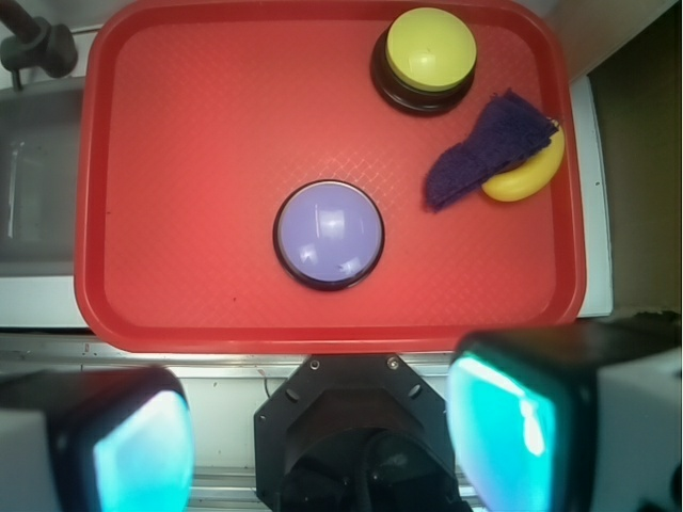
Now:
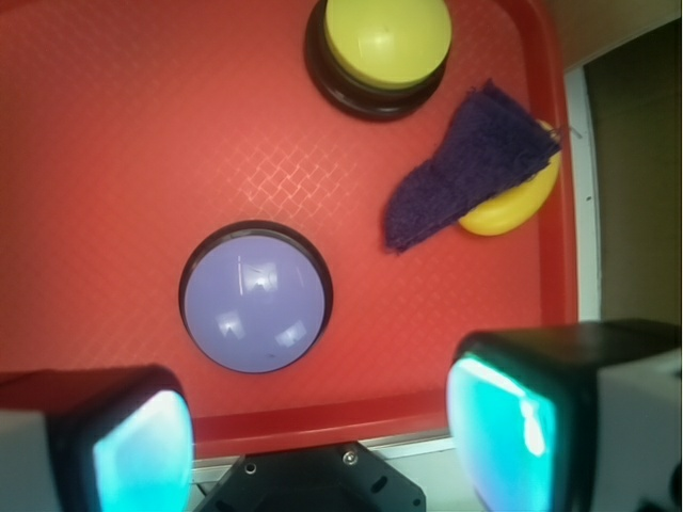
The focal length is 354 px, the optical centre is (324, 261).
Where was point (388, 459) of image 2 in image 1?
[423, 378]
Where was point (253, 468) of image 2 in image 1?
[317, 365]
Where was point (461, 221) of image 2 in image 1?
[484, 187]
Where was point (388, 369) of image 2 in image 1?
[425, 303]
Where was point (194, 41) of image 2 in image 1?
[295, 60]
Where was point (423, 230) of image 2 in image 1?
[454, 191]
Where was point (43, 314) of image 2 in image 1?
[174, 239]
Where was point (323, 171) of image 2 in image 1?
[381, 150]
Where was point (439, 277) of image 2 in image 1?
[467, 234]
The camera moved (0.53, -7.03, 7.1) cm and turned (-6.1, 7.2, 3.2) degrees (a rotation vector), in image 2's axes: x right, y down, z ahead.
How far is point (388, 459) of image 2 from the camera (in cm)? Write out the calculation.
Same point in image 1: (423, 378)
Lens distortion: small
With the camera's turn undone = (423, 378) rotated by (6.1, -7.2, -3.2) degrees = (379, 331)
Parallax in y = 331 - 459 = -128 px
Pixels from centre = 331 - 261 = 70 px
Depth = (focal length * move down - pixels from centre * move ahead) / parallax = (354 * (-7.03) - 70 * 7.1) / (-128) = (-2488.62 - 497) / (-128) = -2985.62 / (-128) = 23.3 cm
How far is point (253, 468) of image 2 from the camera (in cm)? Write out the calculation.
Same point in image 1: (317, 365)
Lens distortion: too large to triangulate
Depth by eye: about 20.5 cm
